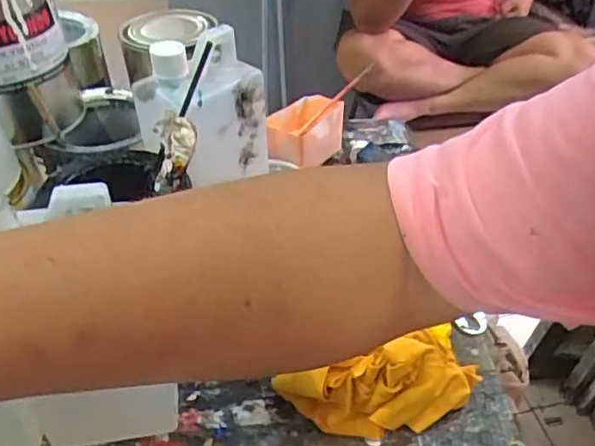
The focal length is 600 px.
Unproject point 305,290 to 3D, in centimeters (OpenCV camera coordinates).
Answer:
(0.4, 2.7, 23.5)

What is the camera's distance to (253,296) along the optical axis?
221 millimetres

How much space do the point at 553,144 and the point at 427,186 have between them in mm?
57

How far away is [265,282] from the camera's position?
0.22 meters

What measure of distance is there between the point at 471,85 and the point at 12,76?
1409 millimetres

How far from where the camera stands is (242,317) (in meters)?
0.22

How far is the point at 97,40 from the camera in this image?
2.267 feet

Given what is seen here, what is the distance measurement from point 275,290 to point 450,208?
0.292 ft

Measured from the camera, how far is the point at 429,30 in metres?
1.62

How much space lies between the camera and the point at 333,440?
1.551 ft

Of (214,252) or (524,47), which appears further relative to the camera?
(524,47)

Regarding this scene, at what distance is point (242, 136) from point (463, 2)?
1.43m

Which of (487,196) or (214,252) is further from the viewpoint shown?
(487,196)

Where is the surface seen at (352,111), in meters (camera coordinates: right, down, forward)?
(0.160, -0.317, 1.723)

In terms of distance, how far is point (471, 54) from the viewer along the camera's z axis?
1691 mm

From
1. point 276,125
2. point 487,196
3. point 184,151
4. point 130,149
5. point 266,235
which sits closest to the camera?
point 266,235

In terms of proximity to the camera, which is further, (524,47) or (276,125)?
(524,47)

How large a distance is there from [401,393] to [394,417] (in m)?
0.02

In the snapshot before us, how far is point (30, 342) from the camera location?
0.17 meters

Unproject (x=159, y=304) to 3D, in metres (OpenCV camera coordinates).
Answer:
(-0.044, 0.027, 0.197)

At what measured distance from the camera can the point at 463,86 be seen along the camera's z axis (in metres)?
1.66

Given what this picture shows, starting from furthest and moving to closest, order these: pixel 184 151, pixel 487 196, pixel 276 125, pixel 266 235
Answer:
1. pixel 276 125
2. pixel 184 151
3. pixel 487 196
4. pixel 266 235

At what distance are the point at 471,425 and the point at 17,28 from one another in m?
0.46
